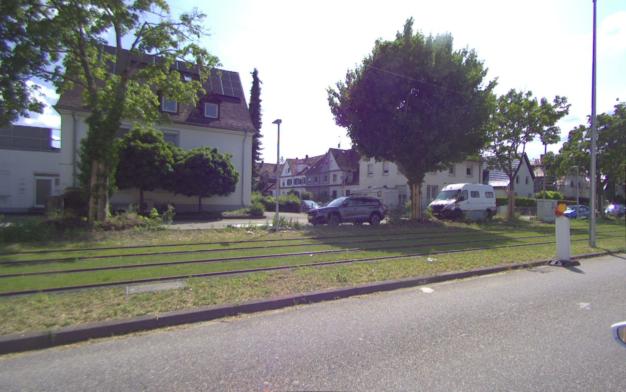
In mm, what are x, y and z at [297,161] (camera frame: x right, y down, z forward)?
(-3984, -7955, 72314)

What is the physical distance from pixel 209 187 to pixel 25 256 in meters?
15.5

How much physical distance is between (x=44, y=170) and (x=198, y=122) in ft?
34.6

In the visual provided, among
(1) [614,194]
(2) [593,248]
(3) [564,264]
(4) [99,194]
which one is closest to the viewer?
(3) [564,264]

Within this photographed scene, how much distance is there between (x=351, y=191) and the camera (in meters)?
39.6

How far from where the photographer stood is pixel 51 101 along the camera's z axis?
1944cm

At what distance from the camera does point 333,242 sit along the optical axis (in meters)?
10.3

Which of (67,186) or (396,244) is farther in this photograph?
(67,186)

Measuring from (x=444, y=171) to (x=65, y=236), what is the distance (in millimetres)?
36591

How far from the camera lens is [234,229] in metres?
12.5

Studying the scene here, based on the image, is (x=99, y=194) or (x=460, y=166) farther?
(x=460, y=166)

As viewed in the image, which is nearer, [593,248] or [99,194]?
[593,248]

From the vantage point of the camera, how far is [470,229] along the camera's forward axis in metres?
15.8

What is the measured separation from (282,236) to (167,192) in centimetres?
1525

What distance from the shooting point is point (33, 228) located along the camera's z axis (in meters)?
9.85

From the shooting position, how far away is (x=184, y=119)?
2320 cm

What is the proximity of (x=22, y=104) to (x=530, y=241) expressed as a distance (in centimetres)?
1993

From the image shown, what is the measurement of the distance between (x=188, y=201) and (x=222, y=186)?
367 cm

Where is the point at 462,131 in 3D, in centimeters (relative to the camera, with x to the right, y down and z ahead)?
(860, -379, 1882)

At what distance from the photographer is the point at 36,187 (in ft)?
70.8

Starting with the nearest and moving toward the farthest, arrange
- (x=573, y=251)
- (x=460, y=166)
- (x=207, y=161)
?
(x=573, y=251) → (x=207, y=161) → (x=460, y=166)

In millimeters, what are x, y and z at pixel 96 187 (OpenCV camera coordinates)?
(-8068, -406, 11852)

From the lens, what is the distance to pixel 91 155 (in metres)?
11.8
